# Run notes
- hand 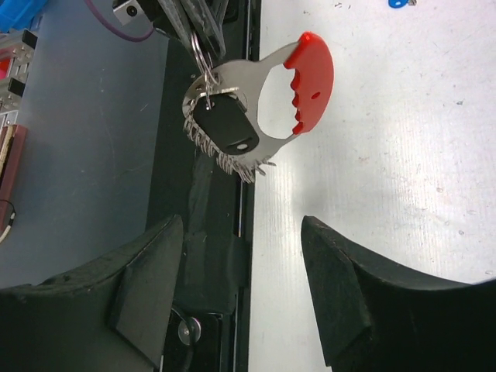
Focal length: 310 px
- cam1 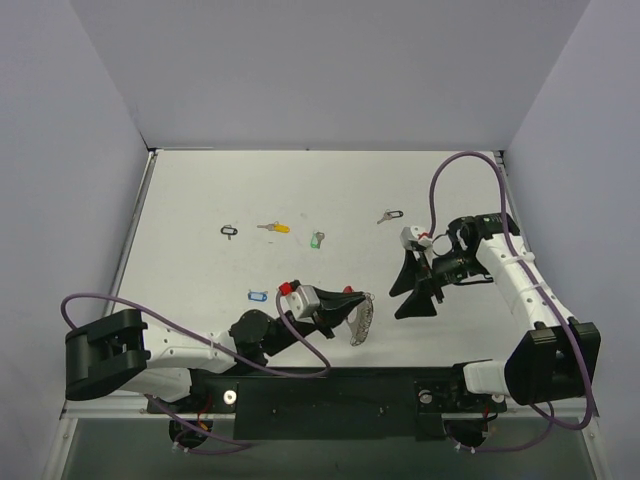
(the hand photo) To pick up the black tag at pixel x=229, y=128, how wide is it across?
2.1 cm
